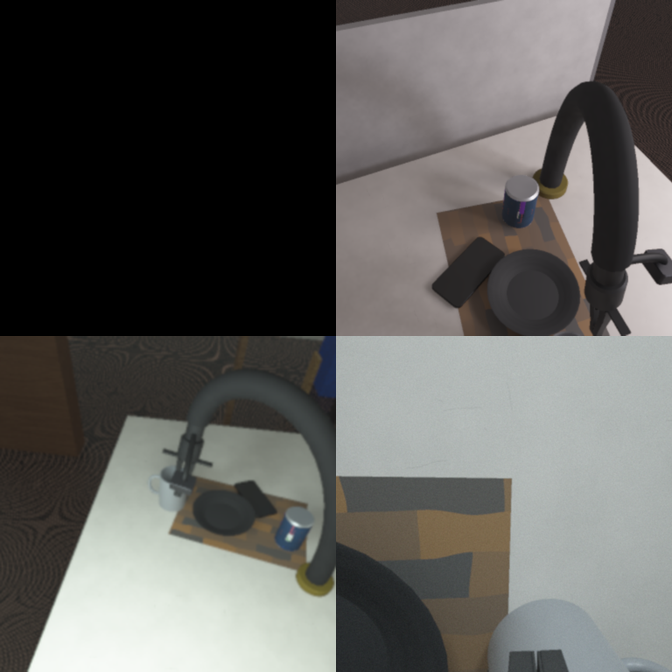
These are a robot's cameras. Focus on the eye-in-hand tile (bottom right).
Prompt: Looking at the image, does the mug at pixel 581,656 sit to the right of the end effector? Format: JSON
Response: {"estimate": true}

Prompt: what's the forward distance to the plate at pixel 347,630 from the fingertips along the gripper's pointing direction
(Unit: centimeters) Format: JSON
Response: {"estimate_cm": 7.7}

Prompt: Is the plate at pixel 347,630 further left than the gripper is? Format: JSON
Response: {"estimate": true}

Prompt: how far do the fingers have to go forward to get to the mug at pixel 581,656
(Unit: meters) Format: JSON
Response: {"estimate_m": 0.032}

